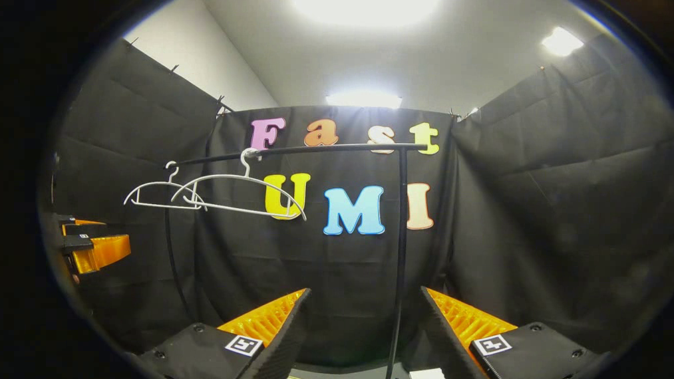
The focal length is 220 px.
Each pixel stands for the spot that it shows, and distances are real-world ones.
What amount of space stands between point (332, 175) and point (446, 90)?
2520 mm

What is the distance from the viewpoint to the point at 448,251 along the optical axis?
102.0cm

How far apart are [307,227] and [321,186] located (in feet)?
0.945

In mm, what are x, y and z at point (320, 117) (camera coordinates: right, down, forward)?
(-133, -593, 1461)

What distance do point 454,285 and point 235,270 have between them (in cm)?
124.9

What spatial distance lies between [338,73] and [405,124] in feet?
5.674

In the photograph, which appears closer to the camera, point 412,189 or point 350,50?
point 412,189

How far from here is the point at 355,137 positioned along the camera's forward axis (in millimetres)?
1381

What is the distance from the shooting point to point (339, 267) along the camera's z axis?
42.70 inches

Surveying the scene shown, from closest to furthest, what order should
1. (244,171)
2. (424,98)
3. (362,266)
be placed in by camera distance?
(362,266) → (244,171) → (424,98)

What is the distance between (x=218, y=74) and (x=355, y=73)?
177.7 centimetres

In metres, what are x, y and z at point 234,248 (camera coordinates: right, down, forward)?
(-0.624, 0.382, 1.122)

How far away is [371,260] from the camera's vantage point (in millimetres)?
1079

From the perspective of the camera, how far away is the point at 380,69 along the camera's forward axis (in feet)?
7.643

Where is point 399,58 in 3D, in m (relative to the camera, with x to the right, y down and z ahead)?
(0.689, -1.864, 2.071)

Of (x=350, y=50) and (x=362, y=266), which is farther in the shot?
(x=350, y=50)

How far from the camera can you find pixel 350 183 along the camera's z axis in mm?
1250

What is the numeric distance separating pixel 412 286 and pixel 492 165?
0.850 meters

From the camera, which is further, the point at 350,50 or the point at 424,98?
the point at 424,98

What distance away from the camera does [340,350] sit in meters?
0.916

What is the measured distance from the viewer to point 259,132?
1.430 meters

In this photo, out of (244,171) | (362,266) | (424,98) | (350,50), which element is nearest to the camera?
(362,266)

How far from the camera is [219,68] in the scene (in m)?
1.856
